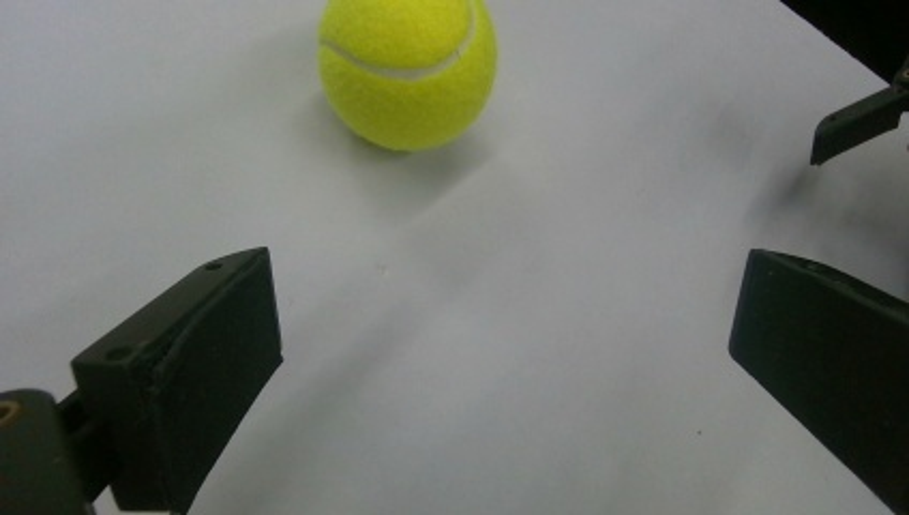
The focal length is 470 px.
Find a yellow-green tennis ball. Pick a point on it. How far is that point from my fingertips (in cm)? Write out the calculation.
Where the fingertips would meet: pixel (496, 266), depth ≈ 11.2 cm
Yellow-green tennis ball: pixel (406, 48), depth ≈ 14.2 cm
Forward = object depth − fingertip depth = 14.2 − 11.2 = 3.0 cm
Right of the fingertips ≈ -2.5 cm
Down from the fingertips ≈ -6.6 cm
Total distance = √(forward² + right² + down²) = √(3.0² + (-2.5)² + (-6.6)²) = 7.7 cm
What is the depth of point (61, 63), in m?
0.17
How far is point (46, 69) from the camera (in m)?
0.17
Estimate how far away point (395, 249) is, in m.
0.18
